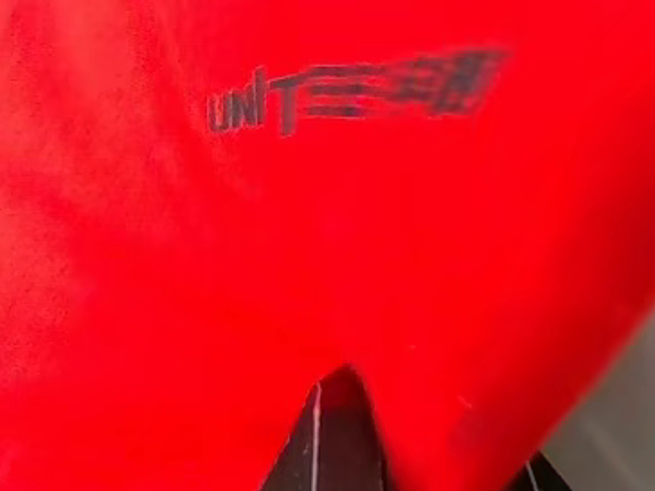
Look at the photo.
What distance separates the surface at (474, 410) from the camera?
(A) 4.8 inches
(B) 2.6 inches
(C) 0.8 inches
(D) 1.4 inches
B
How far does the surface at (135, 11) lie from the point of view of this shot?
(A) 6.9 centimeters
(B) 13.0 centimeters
B
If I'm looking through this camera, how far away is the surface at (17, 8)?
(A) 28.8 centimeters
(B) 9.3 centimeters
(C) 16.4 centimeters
C
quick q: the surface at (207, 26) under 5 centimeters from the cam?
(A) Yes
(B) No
B
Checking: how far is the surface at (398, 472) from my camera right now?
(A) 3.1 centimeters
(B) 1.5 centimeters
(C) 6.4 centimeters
C
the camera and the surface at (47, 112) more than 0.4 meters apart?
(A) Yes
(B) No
B
